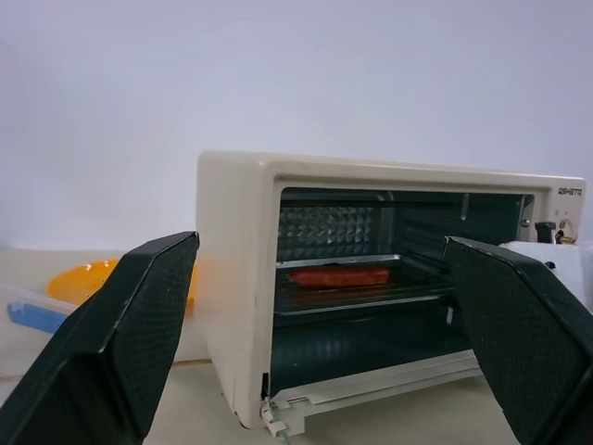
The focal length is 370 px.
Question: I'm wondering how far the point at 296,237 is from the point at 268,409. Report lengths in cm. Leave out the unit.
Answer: 25.9

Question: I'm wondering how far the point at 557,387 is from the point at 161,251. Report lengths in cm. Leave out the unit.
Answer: 7.8

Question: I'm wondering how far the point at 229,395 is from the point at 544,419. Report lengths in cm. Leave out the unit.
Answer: 26.6

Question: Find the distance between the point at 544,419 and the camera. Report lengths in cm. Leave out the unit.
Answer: 6.4

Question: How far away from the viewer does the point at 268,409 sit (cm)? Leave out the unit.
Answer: 26.1

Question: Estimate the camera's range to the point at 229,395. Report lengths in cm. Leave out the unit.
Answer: 29.0

